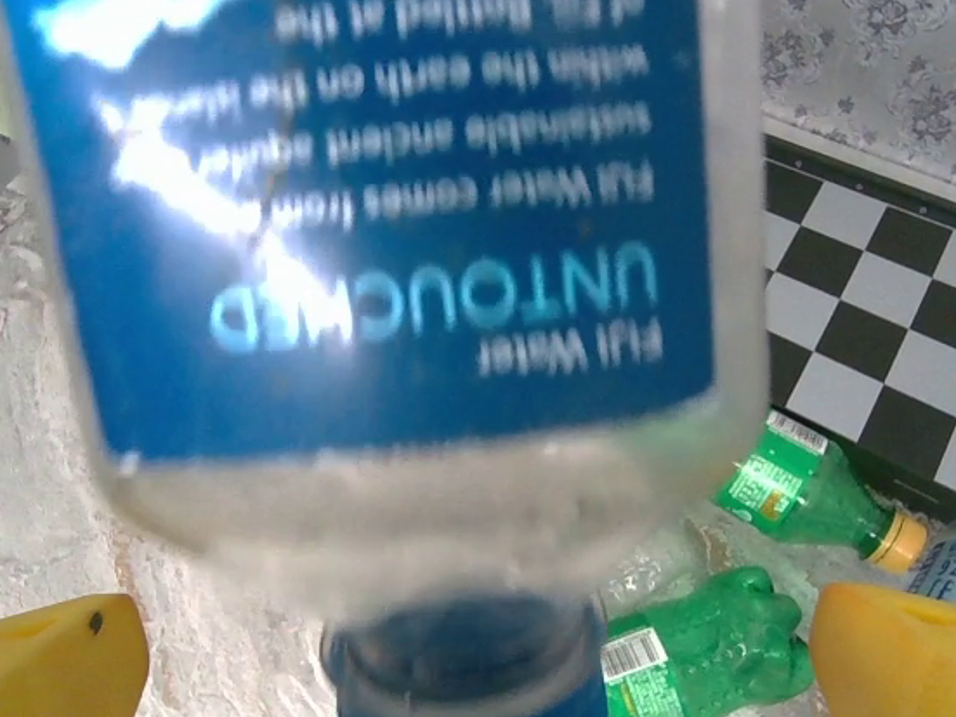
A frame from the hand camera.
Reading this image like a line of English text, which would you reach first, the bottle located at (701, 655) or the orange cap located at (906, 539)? the bottle
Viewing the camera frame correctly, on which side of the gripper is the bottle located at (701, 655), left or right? right
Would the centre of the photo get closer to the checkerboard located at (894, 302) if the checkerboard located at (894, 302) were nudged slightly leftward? yes
